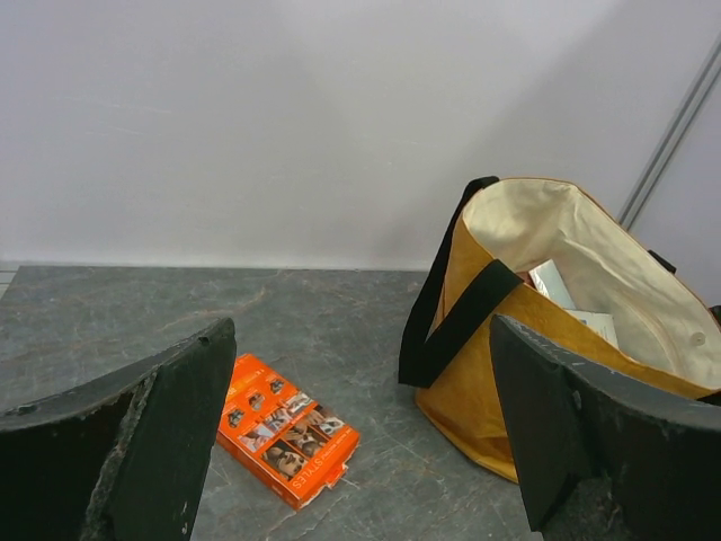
**Question:** the depth at the surface at [91, 342]? Tell me briefly.
**Answer:** Roughly 54.0 centimeters from the viewpoint.

**Question:** From the surface at [158, 407], how far is the surface at [91, 342]? Tell me briefly.
**Answer:** Roughly 53.9 centimeters in a straight line.

**Question:** How far does the surface at [686, 153] sit from the surface at [569, 170]? Tell me briefly.
**Answer:** roughly 23.7 centimeters

**Question:** What's the range from the camera to the surface at [70, 511]? Tell me briefly.
**Answer:** 6.7 centimeters.

**Question:** What is the depth value of the surface at [428, 459]? Answer in a sentence.
**Answer:** The camera is 50.0 centimeters from the surface at [428, 459].

**Question:** Does the camera see the surface at [686, 153] from a shorter distance than the surface at [158, 407]? Answer yes or no.
**Answer:** no

**Question:** Depth of the surface at [269, 503] from the viewer? Tell me briefly.
**Answer:** Roughly 42.2 centimeters.

**Question:** Estimate the camera's range to the surface at [569, 170]. Answer in a sentence.
**Answer:** Its depth is about 87.8 centimeters.

